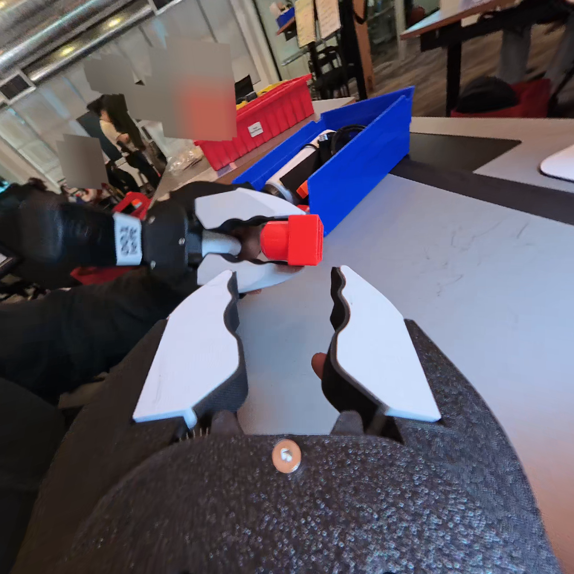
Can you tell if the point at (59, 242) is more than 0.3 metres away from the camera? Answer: No.
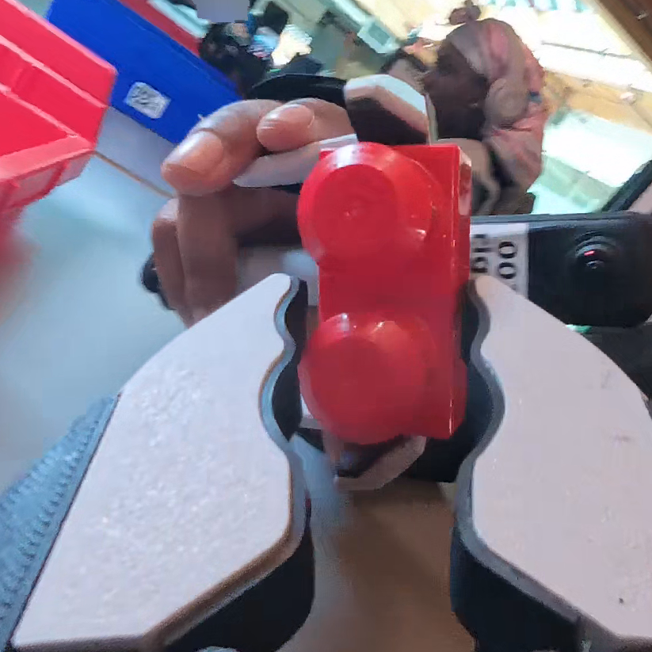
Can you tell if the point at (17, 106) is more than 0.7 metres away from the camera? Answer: No.
